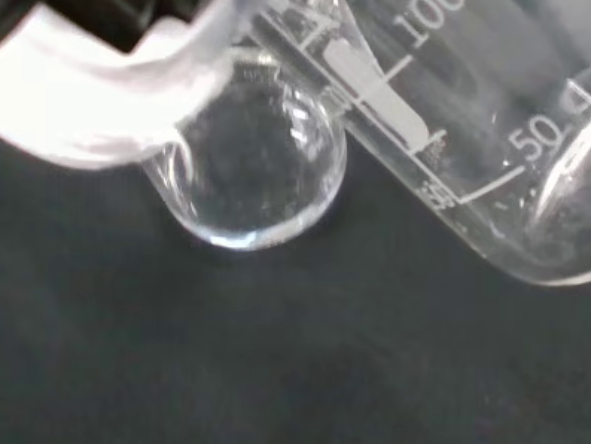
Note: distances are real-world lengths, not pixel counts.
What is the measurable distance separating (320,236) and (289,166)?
1.04 inches

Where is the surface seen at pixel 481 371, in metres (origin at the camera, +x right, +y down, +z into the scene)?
(0.055, 0.044, 0.265)

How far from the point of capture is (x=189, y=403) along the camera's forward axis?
0.907 feet

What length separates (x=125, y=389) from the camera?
0.926 feet

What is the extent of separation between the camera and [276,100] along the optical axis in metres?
0.317

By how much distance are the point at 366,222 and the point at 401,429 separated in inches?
2.74

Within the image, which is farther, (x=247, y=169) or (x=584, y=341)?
(x=247, y=169)

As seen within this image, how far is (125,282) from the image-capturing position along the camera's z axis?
30.0 cm

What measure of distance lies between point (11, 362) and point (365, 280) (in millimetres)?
115

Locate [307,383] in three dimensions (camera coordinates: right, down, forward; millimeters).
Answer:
(4, 49, 273)

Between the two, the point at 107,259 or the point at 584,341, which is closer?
the point at 584,341

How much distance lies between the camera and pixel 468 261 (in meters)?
0.283

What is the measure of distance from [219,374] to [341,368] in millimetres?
38

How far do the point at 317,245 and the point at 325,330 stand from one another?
3.0cm

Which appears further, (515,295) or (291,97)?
(291,97)

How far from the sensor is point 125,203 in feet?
1.032

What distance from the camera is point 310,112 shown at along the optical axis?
0.311m

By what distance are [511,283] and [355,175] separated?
0.064 meters

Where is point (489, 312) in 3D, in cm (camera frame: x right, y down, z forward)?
(5.9, 2.7, 27.4)

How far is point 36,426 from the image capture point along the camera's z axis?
282 mm

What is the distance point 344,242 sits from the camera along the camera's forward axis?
29.3cm
